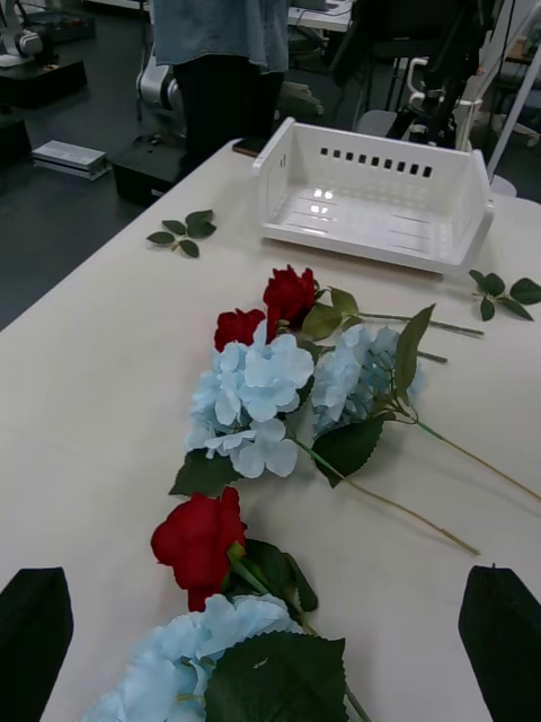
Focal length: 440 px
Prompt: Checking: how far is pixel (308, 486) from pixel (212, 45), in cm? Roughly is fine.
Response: I'd say 114 cm.

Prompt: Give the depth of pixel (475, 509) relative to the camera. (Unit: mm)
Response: Pixel (475, 509) sits about 439 mm away.

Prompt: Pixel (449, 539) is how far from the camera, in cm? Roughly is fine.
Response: Close to 42 cm.

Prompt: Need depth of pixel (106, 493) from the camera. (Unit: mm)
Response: Maybe 426 mm.

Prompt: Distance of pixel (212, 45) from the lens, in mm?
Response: It's roughly 1093 mm from the lens.

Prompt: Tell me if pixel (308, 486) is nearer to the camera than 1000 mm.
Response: Yes

